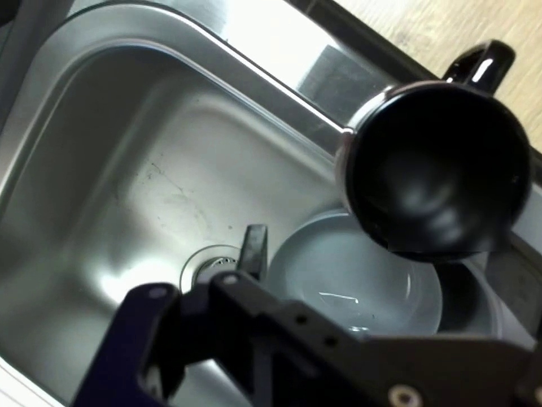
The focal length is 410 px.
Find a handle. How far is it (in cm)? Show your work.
Position in the image: (477, 69)
Edges: (468, 85), (496, 40)
Size in the image = √((496 − 468)² + (85 − 40)²) = 53 px
Actual size ≈ 2.6 cm
Depth = focal length × actual size / size in the image = 410 × 2.6 / 53 = 20.1 cm
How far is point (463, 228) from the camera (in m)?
0.211
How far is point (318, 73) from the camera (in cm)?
29.7
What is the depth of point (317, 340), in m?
0.085
